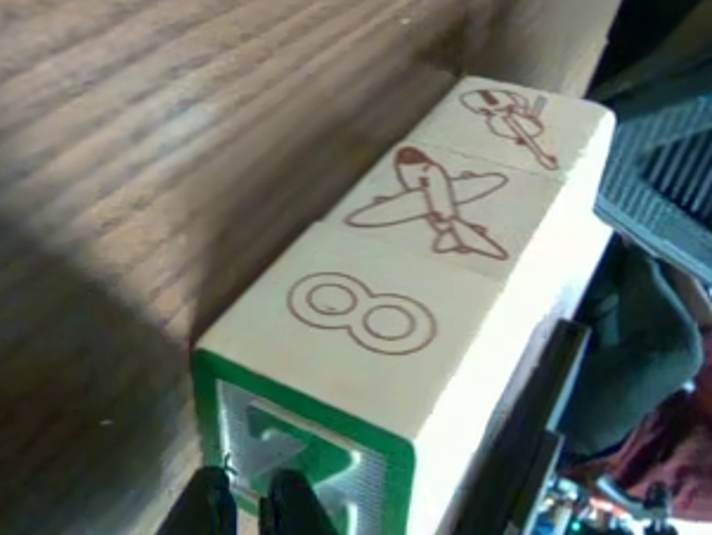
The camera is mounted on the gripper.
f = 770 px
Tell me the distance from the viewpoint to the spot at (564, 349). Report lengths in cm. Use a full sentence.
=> The spot at (564, 349) is at a depth of 53.4 cm.
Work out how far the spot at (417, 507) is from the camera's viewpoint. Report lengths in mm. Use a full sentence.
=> The estimated depth of the spot at (417, 507) from the camera is 92 mm.
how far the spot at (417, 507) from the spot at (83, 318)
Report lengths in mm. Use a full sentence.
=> The estimated distance from the spot at (83, 318) to the spot at (417, 507) is 45 mm.
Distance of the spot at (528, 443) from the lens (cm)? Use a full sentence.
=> Measured from the camera, the spot at (528, 443) is 45.8 cm away.
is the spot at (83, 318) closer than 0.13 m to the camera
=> Yes.
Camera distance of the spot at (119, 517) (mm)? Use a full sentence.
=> Measured from the camera, the spot at (119, 517) is 91 mm away.
